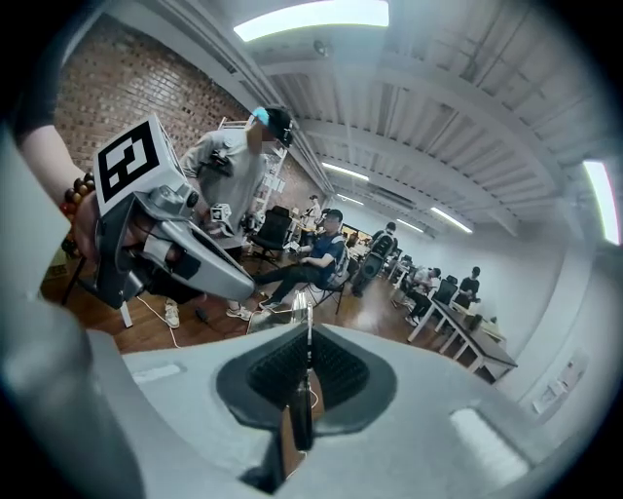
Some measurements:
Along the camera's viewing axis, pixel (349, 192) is 499 cm out.
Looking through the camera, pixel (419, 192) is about 361 cm away.
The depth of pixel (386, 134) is 204 cm.
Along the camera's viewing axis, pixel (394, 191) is 388 cm out.
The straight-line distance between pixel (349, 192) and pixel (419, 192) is 230 cm.
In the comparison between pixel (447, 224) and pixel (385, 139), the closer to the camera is pixel (385, 139).
